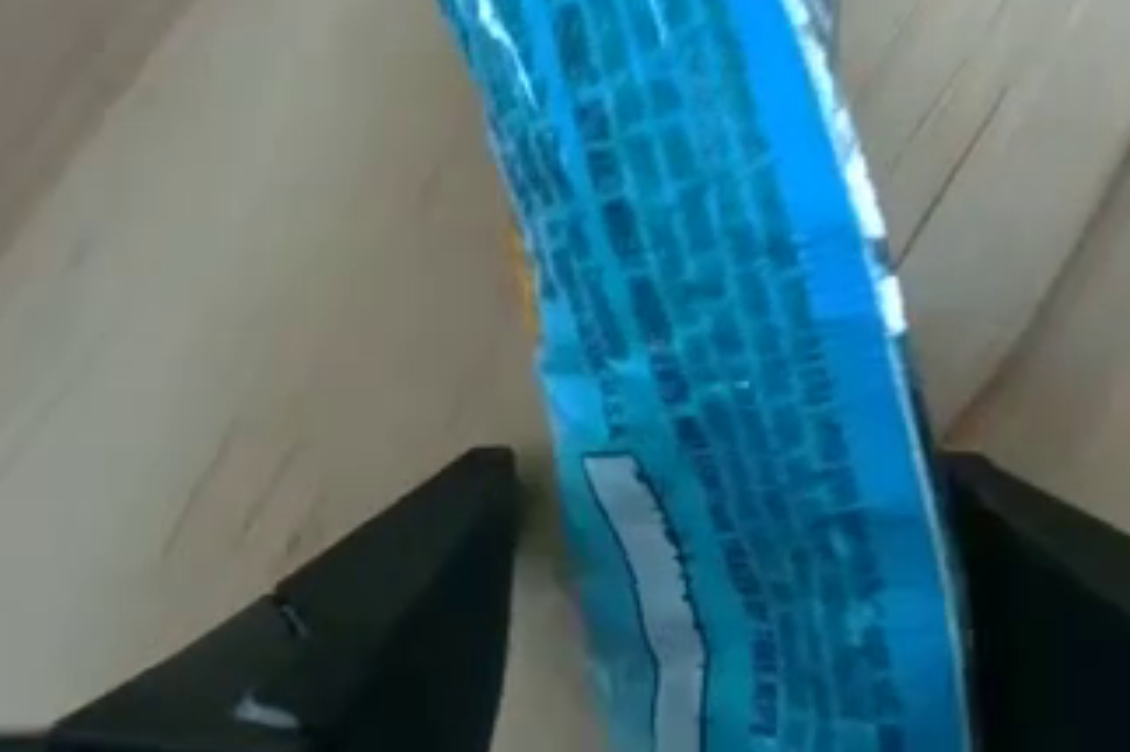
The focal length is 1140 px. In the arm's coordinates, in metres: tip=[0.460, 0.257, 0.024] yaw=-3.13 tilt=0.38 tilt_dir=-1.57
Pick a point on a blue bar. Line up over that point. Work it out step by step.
Blue bar: pixel (697, 358)
Going straight down, the gripper lands at: (723, 498)
Offset right in the picture: about -0.005 m
Offset up in the picture: about 0.014 m
Picture right, in the arm's axes = (cos(yaw), sin(yaw)) = (cos(-3.13), sin(-3.13)) = (-1.000, -0.012)
Picture up, in the arm's axes = (-sin(yaw), cos(yaw)) = (0.012, -1.000)
Move = offset right * picture right + offset up * picture up = -0.005 * (-1.000, -0.012) + 0.014 * (0.012, -1.000) = (0.005, -0.014) m
Target = tip + move = (0.460, 0.257) + (0.005, -0.014) = (0.465, 0.243) m
Distance to move = sqrt(0.005^2 + (-0.014)^2) = 0.015 m
Lined up to begin with (within 0.02 m)? 0.015 < 0.02, so yes
